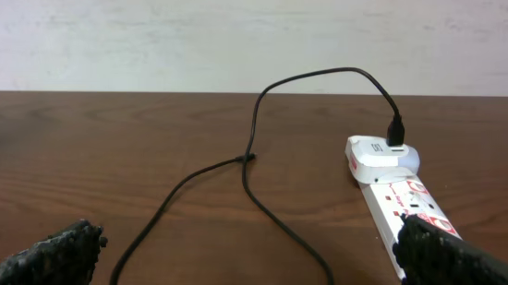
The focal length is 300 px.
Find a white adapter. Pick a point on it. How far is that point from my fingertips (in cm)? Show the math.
Where the fingertips would meet: at (241, 249), depth ≈ 9.5 cm
White adapter: at (383, 164), depth ≈ 31.6 cm
Forward = object depth - fingertip depth = 31.6 - 9.5 = 22.1 cm
Right of the fingertips ≈ 15.0 cm
Down from the fingertips ≈ -0.8 cm
Total distance = √(forward² + right² + down²) = √(22.1² + 15.0² + (-0.8)²) = 26.7 cm
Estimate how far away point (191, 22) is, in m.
0.545
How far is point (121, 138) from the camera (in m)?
0.473
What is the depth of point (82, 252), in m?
0.081
